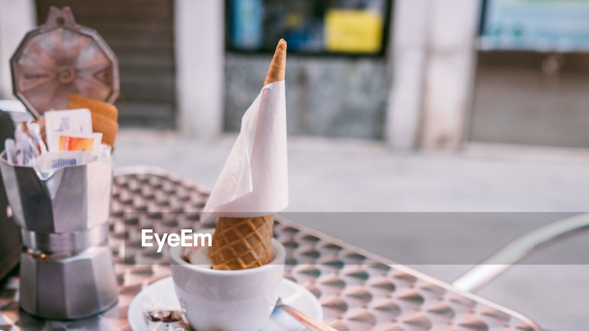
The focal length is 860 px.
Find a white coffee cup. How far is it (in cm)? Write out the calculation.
Pixel: (228, 294)
Edge pixels: (178, 296), (278, 292)
Apparent size = sqrt((278 - 178)**2 + (296 - 292)**2) = 100 px
Real size ~ 7.2 cm
Distance = focal length * real size / apparent size = 860 * 7.2 / 100 = 61.9 cm
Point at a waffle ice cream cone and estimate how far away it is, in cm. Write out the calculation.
Pixel: (248, 230)
Edge pixels: (235, 269), (282, 39)
Apparent size = sqrt((282 - 235)**2 + (269 - 39)**2) = 235 px
Real size ~ 16.7 cm
Distance = focal length * real size / apparent size = 860 * 16.7 / 235 = 61.1 cm
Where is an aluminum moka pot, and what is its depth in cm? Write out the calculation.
Pixel: (63, 238)
Edge pixels: (54, 169), (75, 318)
Apparent size = sqrt((75 - 54)**2 + (318 - 169)**2) = 150 px
Real size ~ 11.4 cm
Distance = focal length * real size / apparent size = 860 * 11.4 / 150 = 65.4 cm
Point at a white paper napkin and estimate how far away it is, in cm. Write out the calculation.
Pixel: (255, 162)
Edge pixels: (238, 215), (281, 81)
Apparent size = sqrt((281 - 238)**2 + (215 - 81)**2) = 141 px
Real size ~ 9.8 cm
Distance = focal length * real size / apparent size = 860 * 9.8 / 141 = 59.8 cm
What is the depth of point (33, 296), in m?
0.670
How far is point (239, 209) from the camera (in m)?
0.602
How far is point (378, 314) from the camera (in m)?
0.704
